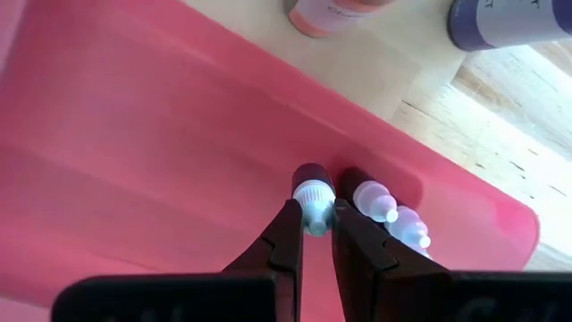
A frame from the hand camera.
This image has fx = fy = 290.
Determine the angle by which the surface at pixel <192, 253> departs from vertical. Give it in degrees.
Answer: 90 deg
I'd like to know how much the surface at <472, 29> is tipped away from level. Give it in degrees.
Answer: 87 deg
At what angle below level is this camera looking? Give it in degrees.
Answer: 72 deg
